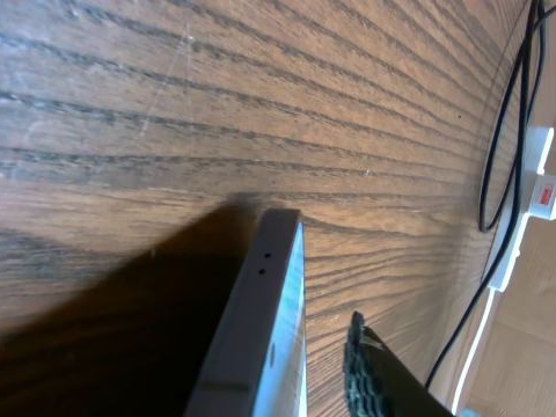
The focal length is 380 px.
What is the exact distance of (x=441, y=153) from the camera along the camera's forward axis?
0.193 meters

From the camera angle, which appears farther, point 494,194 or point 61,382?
point 494,194

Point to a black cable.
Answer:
(500, 116)

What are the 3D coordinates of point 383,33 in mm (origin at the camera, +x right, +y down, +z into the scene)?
(33, -55, 115)

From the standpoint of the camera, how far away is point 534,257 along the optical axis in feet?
2.440

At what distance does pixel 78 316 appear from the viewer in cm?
6.4

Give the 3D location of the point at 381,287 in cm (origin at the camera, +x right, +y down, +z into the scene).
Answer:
(4.9, 3.7, 17.4)

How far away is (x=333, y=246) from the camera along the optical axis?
0.125m

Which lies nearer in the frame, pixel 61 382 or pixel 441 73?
pixel 61 382

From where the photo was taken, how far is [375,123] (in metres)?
0.126

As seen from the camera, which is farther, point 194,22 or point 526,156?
point 526,156

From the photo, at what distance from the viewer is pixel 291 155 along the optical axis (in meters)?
0.096

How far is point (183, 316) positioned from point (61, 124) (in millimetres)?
46

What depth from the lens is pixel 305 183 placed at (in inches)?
4.09

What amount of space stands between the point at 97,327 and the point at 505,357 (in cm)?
92.5

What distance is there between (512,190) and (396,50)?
384mm

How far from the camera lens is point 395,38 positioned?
4.79 inches

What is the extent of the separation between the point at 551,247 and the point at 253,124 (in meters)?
0.862
